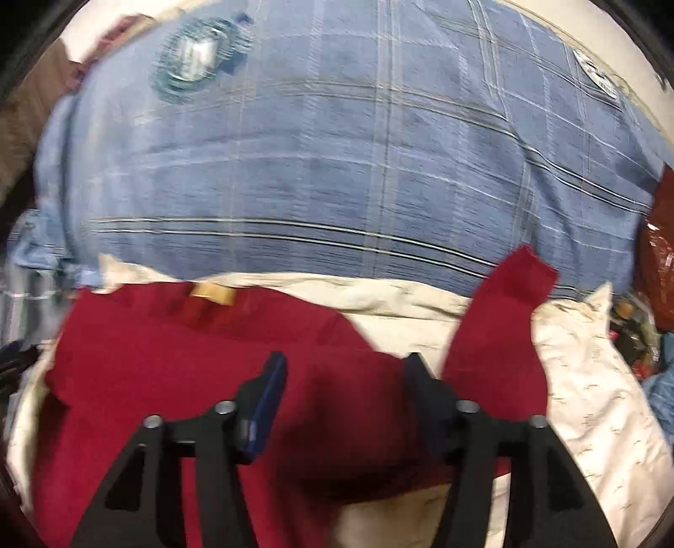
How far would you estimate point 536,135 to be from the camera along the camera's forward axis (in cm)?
20.7

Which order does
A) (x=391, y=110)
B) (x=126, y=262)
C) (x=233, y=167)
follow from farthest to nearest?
(x=126, y=262) → (x=233, y=167) → (x=391, y=110)

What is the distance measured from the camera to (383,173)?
25.0cm

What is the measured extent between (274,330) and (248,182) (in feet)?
0.543

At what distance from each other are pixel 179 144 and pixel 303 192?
0.184 meters

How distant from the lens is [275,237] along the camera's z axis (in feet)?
0.924

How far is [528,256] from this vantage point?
248 millimetres

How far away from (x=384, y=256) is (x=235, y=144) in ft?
0.711

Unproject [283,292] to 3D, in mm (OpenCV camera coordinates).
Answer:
(-65, 6, 287)

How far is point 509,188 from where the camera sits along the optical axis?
0.762 ft

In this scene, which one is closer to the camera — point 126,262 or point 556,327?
point 556,327

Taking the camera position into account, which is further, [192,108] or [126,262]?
[126,262]

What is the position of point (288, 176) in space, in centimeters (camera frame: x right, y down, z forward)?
(-5.7, -11.9, 25.8)

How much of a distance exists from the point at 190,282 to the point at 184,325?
0.063 meters

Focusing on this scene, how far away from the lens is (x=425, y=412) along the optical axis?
8.1cm

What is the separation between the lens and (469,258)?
27.1 cm

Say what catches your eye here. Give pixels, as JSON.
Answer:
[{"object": "red shirt", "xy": [189, 337]}]

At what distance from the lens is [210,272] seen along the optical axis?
30.3 cm
